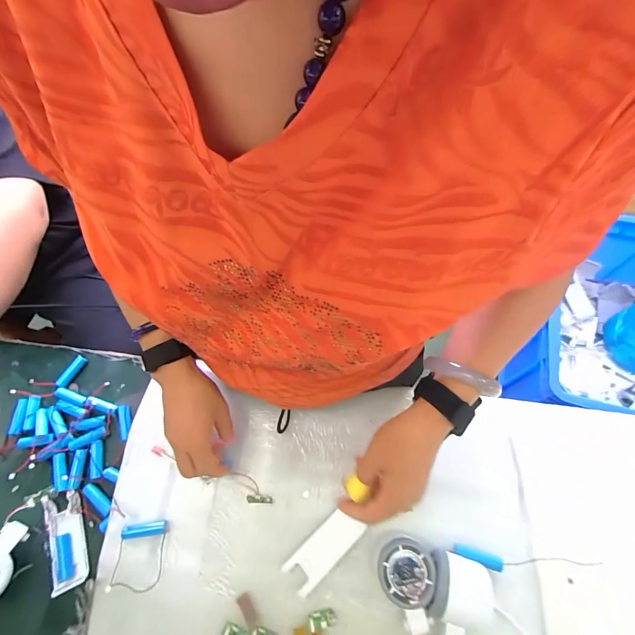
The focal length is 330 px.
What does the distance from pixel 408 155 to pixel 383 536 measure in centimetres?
41.4

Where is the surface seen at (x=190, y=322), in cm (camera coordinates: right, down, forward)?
(-9.3, 0.3, 24.2)

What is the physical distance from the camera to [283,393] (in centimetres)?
35.5

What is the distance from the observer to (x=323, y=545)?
0.385 meters

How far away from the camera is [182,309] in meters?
0.238

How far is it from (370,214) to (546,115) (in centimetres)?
7.7

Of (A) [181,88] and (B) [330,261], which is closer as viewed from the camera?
(A) [181,88]

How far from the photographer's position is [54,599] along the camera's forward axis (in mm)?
395

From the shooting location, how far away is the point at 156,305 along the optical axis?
238 millimetres

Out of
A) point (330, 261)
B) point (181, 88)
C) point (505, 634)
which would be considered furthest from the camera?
point (505, 634)

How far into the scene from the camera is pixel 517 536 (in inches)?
15.07

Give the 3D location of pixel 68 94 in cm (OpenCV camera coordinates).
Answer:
(-12.8, -11.5, 17.0)

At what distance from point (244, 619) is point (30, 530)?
290 mm

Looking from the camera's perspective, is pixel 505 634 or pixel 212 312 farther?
pixel 505 634

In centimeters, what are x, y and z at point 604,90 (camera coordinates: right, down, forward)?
(10.4, -8.2, 12.0)

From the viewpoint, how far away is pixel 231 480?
0.426 m

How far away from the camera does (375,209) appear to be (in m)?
0.164

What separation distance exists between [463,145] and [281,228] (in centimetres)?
9.2

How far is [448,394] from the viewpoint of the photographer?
1.088ft

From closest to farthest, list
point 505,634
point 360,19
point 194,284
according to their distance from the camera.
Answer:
point 360,19 → point 194,284 → point 505,634

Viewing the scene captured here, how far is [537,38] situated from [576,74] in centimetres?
2.0

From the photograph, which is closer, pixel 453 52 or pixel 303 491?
pixel 453 52

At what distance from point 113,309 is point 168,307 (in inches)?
24.16
